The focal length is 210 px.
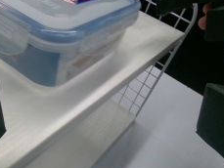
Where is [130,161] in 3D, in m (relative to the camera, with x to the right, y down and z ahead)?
(0.031, 0.135, 0.367)

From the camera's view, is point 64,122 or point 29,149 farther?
point 64,122

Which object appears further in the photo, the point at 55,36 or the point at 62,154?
the point at 62,154

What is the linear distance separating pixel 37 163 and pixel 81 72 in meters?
0.19

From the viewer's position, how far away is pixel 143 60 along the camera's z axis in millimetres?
226

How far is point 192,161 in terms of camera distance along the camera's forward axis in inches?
16.22

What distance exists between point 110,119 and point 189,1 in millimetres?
239

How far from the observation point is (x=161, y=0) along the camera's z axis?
24.8 cm

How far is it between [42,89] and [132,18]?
9.9 centimetres

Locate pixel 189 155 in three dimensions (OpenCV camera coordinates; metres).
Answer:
(0.147, 0.138, 0.419)

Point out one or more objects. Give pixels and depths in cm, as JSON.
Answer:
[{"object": "box", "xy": [56, 23], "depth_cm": 13.1}]

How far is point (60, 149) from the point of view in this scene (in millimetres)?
322

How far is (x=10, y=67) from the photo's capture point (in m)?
0.16

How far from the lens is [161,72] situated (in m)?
0.37

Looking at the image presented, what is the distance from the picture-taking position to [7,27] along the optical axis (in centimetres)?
13.4

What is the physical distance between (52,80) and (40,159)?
8.00 inches

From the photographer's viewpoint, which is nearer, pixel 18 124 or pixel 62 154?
pixel 18 124

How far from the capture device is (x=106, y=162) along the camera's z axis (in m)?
0.35
